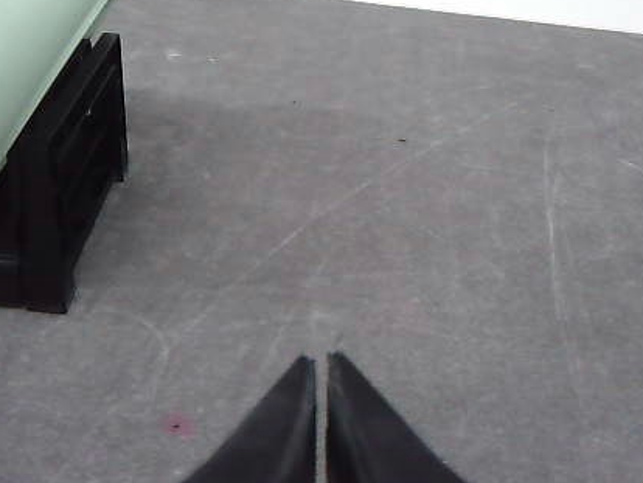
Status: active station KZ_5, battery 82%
(1) From the camera's viewpoint, is the spot at pixel (232, 216) closer in than the spot seen at (13, 44)? Yes or no?
Solution: no
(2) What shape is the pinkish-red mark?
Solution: It is a small, roughly round spot.
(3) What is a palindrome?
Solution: A palindrome is a word or phrase that reads the same forwards and backwards.
(4) how far away is the spot at pixel (222, 395) from the camera in this shot
I need it in centimetres. Tell me briefly.
Solution: Somewhere near 26.7 cm.
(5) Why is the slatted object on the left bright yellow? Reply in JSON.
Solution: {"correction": "The slatted object on the left is black, not bright yellow."}
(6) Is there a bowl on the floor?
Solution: No, there isn't.
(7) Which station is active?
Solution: KZ_5
(8) How far is the spot at pixel (472, 376) from me, looking through this camera (centimetres)? Tell me briefly.
Solution: Roughly 28.9 cm from the viewpoint.
